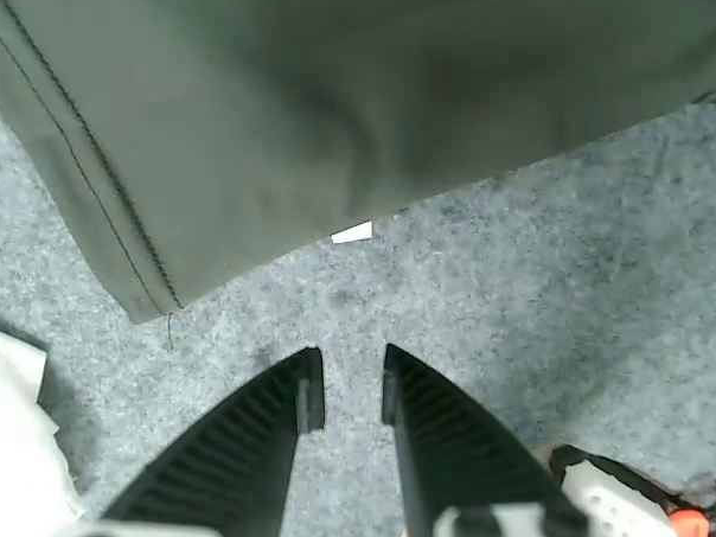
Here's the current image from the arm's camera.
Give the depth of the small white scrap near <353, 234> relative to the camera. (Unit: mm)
188 millimetres.
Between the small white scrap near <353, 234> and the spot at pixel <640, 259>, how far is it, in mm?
104 millimetres.
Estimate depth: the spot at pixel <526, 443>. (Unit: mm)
225 millimetres.
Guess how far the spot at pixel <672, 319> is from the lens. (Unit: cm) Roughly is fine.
21 centimetres.
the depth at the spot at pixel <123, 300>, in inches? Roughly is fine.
8 inches.
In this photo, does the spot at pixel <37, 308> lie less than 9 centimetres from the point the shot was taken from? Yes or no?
No.
